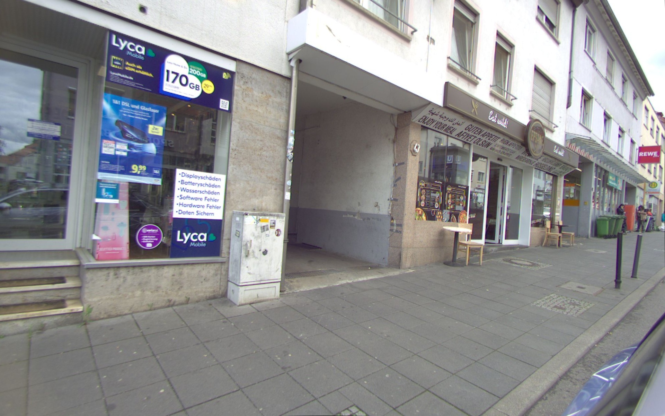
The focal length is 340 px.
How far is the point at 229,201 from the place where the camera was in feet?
14.2

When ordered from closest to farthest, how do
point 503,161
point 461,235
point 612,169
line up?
point 461,235 → point 503,161 → point 612,169

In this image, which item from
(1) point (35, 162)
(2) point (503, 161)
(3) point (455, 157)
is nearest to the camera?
(1) point (35, 162)

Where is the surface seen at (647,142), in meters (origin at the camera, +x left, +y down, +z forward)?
(-22.27, -4.14, 24.01)

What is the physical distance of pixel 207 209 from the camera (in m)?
4.22

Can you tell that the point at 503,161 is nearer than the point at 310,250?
No

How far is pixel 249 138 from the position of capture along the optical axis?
4460 mm

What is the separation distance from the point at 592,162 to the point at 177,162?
1753 cm

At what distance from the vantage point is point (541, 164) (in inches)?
431

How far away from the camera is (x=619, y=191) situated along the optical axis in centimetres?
1928

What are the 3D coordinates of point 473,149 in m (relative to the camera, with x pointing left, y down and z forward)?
(-3.80, -1.35, 8.94)

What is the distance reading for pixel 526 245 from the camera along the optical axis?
1058cm

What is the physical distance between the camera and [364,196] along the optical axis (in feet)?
24.5

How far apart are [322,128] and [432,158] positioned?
11.0 ft

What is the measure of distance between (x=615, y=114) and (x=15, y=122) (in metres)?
23.4

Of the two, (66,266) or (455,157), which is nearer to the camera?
(66,266)

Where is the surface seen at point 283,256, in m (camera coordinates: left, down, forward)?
(0.88, 0.99, 6.82)

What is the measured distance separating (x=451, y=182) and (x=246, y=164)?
503cm

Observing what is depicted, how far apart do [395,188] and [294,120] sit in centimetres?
296

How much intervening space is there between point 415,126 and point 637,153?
2384 centimetres

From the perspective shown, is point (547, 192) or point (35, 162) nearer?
point (35, 162)

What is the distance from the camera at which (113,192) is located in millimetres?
3815

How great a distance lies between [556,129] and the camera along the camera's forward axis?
12038 mm
